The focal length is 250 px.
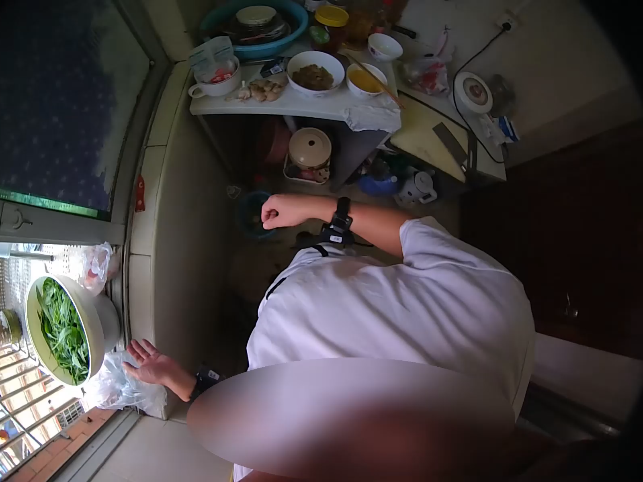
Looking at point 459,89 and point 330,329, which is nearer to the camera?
point 330,329

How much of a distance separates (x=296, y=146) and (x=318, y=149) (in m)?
0.116

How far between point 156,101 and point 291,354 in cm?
71.3

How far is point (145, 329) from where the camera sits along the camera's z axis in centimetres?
47.7

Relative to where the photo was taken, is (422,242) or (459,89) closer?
(422,242)

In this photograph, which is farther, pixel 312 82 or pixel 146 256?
pixel 312 82

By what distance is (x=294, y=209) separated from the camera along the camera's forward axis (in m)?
0.465

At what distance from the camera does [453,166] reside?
0.763m

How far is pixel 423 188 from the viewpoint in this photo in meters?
1.204

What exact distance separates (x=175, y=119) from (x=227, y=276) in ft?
2.946

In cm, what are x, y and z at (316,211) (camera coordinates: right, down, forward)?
(-0.9, -5.3, 44.8)

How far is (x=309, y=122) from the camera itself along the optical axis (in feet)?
4.284

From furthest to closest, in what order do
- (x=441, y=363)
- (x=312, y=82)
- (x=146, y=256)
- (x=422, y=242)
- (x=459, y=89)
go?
(x=459, y=89) > (x=312, y=82) > (x=146, y=256) > (x=422, y=242) > (x=441, y=363)

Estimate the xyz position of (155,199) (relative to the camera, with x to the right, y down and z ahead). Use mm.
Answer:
(-407, -106, 504)

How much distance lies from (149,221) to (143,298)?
0.644ft

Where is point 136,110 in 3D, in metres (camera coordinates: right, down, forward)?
(-0.455, -0.340, 0.426)

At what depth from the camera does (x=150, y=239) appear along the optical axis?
0.495 metres

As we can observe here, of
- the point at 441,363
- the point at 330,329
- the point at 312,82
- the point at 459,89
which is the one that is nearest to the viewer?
the point at 441,363

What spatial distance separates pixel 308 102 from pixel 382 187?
84.1 centimetres

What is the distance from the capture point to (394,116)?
0.618m

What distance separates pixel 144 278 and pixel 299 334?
1.470ft

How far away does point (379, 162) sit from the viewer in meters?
1.200

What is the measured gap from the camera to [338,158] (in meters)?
1.261
